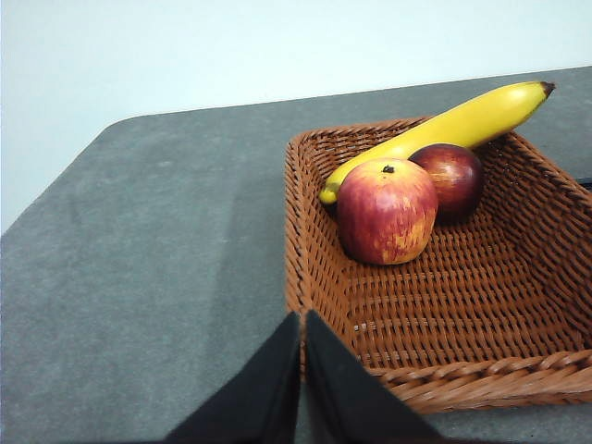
Prompt: What is the depth value of the wicker basket near (462, 315) in millimeters? No need to be exact.
Response: Depth: 263mm.

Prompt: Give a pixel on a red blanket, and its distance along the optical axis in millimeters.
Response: I don't see the red blanket anywhere in the frame.

